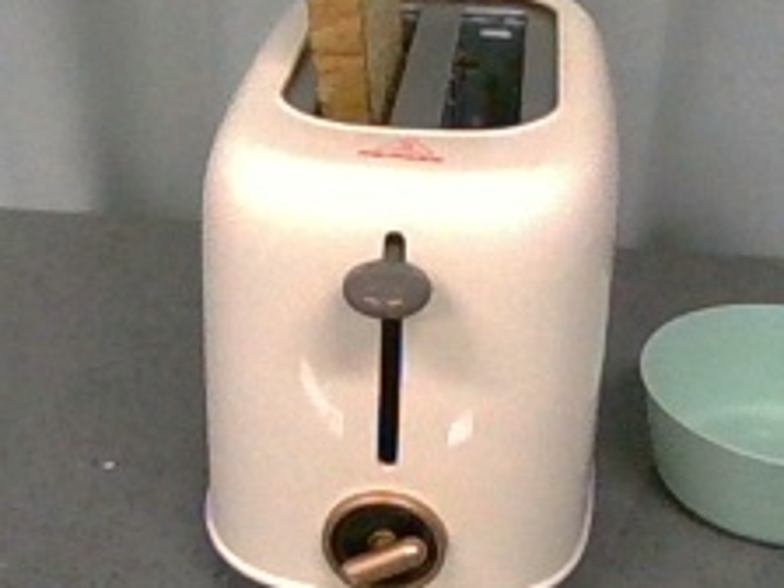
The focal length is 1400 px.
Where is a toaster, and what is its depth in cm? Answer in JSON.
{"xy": [407, 271], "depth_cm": 38.2}
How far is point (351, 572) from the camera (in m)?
0.439
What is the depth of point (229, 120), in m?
0.423
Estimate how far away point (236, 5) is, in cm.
67.5
